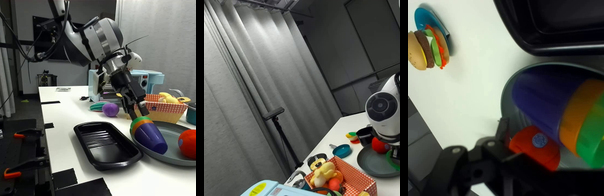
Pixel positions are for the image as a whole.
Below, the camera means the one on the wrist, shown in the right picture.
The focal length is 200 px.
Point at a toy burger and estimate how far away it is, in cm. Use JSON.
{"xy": [426, 47], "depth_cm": 33.9}
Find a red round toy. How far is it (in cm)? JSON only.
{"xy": [534, 148], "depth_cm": 28.8}
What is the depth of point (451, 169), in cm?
9.4
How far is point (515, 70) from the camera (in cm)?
30.8
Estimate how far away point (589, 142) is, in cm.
16.7
